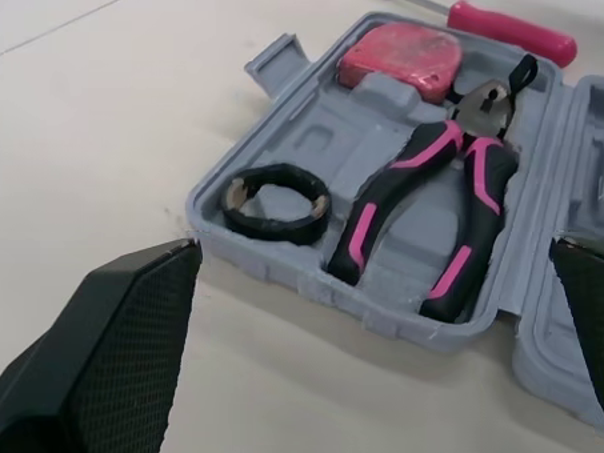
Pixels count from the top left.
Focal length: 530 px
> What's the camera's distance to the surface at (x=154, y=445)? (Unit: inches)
roughly 3 in
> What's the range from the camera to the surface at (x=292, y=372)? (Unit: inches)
roughly 7 in
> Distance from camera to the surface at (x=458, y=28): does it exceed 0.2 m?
yes
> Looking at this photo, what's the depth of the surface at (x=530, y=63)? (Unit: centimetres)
roughly 25 cm
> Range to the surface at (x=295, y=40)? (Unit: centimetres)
roughly 26 cm
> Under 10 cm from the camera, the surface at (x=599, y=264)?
yes
